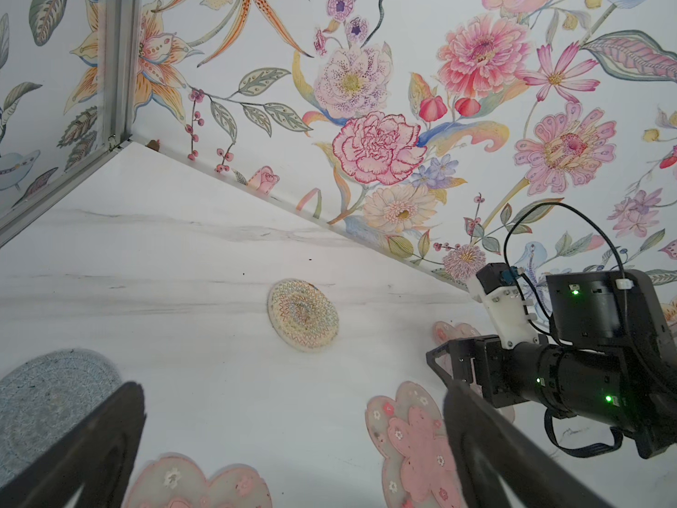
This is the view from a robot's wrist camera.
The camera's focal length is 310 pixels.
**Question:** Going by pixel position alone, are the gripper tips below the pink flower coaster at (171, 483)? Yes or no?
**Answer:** no

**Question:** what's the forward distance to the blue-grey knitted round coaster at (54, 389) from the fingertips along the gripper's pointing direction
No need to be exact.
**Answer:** around 12 centimetres

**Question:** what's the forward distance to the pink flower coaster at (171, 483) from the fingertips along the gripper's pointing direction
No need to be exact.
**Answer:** around 8 centimetres

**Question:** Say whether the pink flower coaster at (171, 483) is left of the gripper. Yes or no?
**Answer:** yes

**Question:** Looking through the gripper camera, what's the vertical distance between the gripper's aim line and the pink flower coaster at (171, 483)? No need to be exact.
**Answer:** down by 21 centimetres

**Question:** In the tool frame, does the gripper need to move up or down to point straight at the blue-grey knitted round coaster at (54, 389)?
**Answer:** down

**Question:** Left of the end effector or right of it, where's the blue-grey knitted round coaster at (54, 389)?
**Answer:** left

